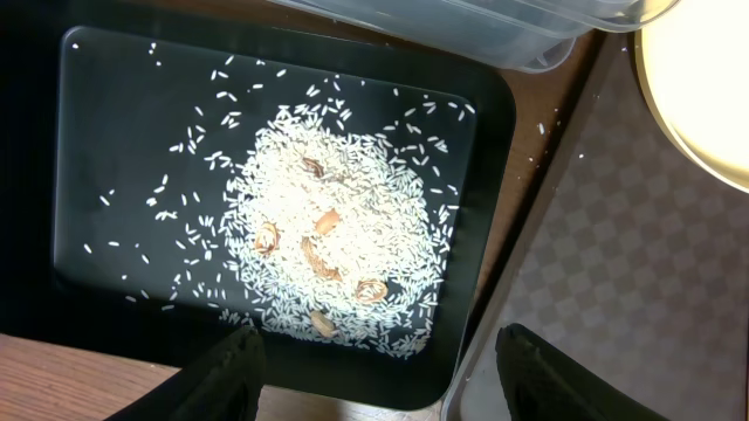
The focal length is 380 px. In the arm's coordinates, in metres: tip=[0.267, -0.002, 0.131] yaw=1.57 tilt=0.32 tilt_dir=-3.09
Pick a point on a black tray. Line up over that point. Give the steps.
Black tray: pixel (59, 311)
Going straight down, the gripper lands at: (379, 236)
Offset right in the image ~ -0.202 m
Offset up in the image ~ -0.052 m
Image right, in the arm's axes = (cos(yaw), sin(yaw)) = (cos(1.57), sin(1.57)) = (0.001, 1.000)
Image up, in the arm's axes = (-sin(yaw), cos(yaw)) = (-1.000, 0.001)
Move = offset right * image right + offset up * image up = -0.202 * (0.001, 1.000) + (-0.052) * (-1.000, 0.001) = (0.052, -0.202) m
Target = tip + move = (0.267, -0.002) + (0.052, -0.202) = (0.319, -0.204) m
Distance to move = sqrt(0.052**2 + (-0.202)**2) = 0.209 m
Lined up before moving (within 0.02 m)? 0.209 >= 0.02, so no
